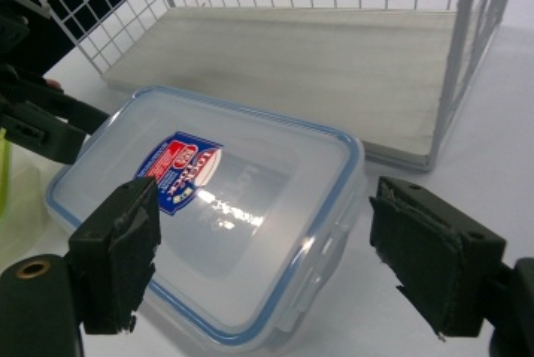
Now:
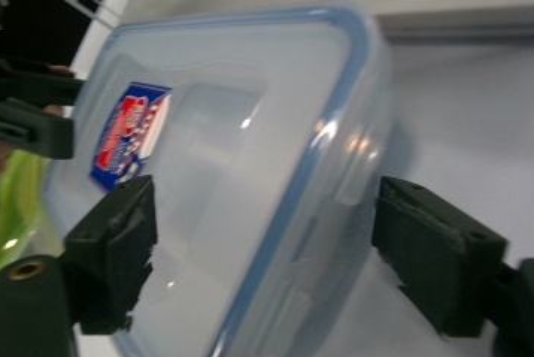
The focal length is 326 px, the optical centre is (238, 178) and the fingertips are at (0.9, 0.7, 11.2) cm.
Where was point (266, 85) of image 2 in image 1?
[300, 162]
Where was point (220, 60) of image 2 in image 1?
[258, 137]
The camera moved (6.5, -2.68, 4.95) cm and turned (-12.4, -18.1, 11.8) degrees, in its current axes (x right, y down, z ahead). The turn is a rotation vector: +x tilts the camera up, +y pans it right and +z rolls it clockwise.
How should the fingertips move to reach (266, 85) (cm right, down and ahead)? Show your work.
Same point in image 1: (300, 162)
Lens distortion: small
Corrected for the turn = (300, 162) rotated by (12.4, 18.1, -11.8) degrees = (409, 56)
Shift in x = 409 - 266 = 143 px
Pixels from centre = 409 - 238 = 171 px
Depth = (focal length × move right - pixels from centre × move ahead) / shift = (326 × 6.5 - 171 × 4.95) / 143 = (2119 - 846.45) / 143 = 1272.55 / 143 = 8.9 cm
Right of the camera = (x - centre x) × depth / focal length = (266 - 238) × 8.9 / 326 = 0.8 cm
Down from the camera = (y - centre y) × depth / focal length = (85 - 178) × 8.9 / 326 = -2.5 cm
Offset = (right, down, depth) - fingertips = (0.8, -2.5, 8.9) - (0.9, 0.7, 11.2) = (-0.1, -3.2, -2.3) cm
Between the fingers? no
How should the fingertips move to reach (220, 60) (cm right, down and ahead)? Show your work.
Same point in image 1: (258, 137)
Lens distortion: small
Corrected for the turn = (258, 137) rotated by (12.4, 18.1, -11.8) degrees = (353, 41)
Shift in x = 353 - 220 = 133 px
Pixels from centre = 353 - 238 = 115 px
Depth = (focal length × move right - pixels from centre × move ahead) / shift = (326 × 6.5 - 115 × 4.95) / 133 = (2119 - 569.25) / 133 = 1549.75 / 133 = 11.7 cm
Right of the camera = (x - centre x) × depth / focal length = (220 - 238) × 11.7 / 326 = -0.6 cm
Down from the camera = (y - centre y) × depth / focal length = (60 - 178) × 11.7 / 326 = -4.2 cm
Offset = (right, down, depth) - fingertips = (-0.6, -4.2, 11.7) - (0.9, 0.7, 11.2) = (-1.5, -4.9, 0.5) cm
Between the fingers? no
